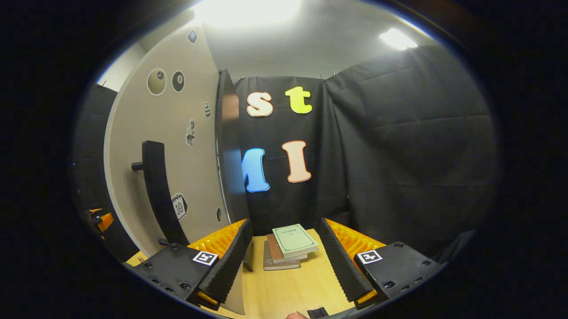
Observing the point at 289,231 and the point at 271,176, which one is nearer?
the point at 289,231

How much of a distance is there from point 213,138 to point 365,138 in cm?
81.2

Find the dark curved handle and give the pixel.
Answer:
(158, 190)

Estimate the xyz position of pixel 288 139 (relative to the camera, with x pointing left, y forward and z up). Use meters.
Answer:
(-0.024, 0.954, 0.179)

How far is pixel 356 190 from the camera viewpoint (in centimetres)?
80.9

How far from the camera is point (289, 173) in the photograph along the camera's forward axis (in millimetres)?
934

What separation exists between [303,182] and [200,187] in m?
0.76

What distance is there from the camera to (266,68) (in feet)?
3.30

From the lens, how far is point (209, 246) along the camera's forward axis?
7.8 centimetres

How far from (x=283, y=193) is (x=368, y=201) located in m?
0.55

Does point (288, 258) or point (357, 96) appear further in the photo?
point (357, 96)

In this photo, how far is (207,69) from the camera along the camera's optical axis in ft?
0.92

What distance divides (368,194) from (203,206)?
2.755 ft

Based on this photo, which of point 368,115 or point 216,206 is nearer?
point 216,206

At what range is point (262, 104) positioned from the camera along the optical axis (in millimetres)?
941

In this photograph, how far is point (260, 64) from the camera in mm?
992

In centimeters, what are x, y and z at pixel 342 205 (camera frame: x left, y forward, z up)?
(-40.7, 89.7, -34.5)

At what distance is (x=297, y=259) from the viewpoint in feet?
1.54
